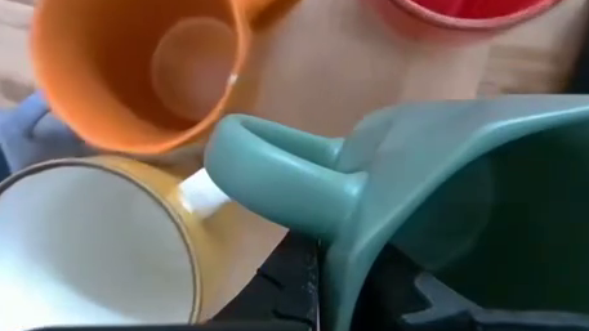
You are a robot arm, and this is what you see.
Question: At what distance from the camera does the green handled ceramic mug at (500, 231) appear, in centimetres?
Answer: The depth is 13.6cm.

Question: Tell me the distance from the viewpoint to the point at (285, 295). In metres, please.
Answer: That's 0.066m.

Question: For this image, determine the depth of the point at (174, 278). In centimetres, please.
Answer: Maybe 15.6cm.

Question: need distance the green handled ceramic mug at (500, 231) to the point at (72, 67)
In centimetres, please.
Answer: About 18.2cm.

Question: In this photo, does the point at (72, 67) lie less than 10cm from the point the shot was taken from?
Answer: No.

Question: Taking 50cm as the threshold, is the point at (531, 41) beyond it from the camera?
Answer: No.

